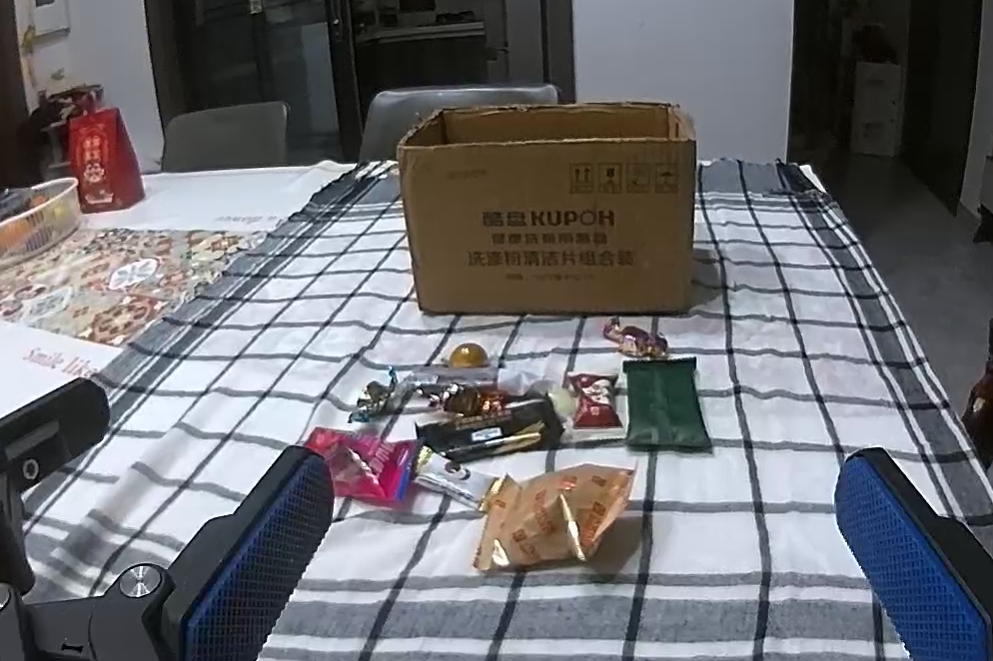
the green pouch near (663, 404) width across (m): 0.048
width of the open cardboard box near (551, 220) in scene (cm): 22.9
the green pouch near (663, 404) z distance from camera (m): 0.394
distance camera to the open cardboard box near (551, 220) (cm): 47.7
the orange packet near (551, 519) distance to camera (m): 0.281
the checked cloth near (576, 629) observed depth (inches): 10.0
